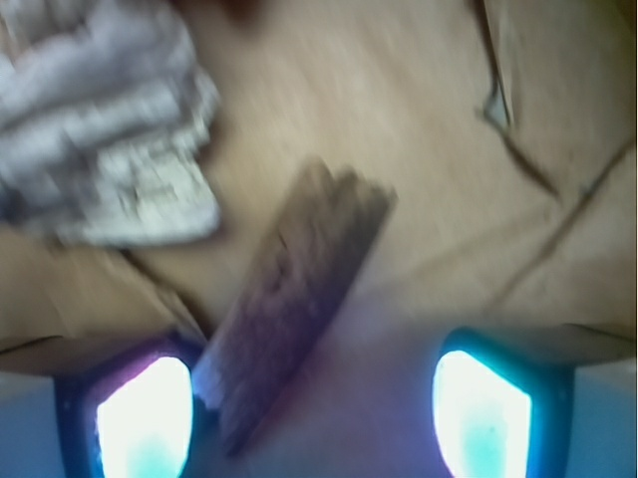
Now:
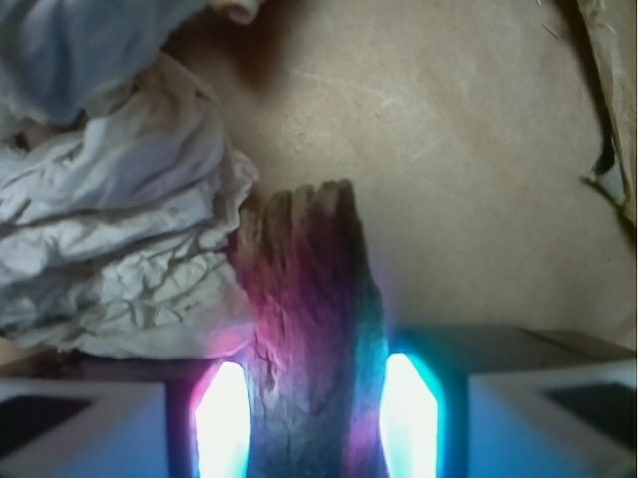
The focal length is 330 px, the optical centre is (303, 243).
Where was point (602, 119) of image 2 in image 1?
[494, 65]
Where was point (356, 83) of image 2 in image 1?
[316, 32]
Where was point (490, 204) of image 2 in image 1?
[405, 118]
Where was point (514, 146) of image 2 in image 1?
[423, 80]
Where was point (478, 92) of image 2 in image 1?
[399, 42]
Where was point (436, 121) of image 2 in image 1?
[368, 60]
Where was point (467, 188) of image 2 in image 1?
[388, 105]
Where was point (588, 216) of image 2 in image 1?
[480, 132]
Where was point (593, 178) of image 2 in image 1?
[482, 107]
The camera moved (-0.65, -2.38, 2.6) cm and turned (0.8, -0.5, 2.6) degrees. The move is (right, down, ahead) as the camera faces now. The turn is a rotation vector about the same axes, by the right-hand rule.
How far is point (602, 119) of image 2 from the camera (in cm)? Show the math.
Same point in image 1: (494, 65)
Lens distortion: too large to triangulate
Depth ≈ 5.3 cm
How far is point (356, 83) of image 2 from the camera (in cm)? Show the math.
Same point in image 1: (316, 32)
Lens distortion: too large to triangulate
Depth ≈ 4.9 cm
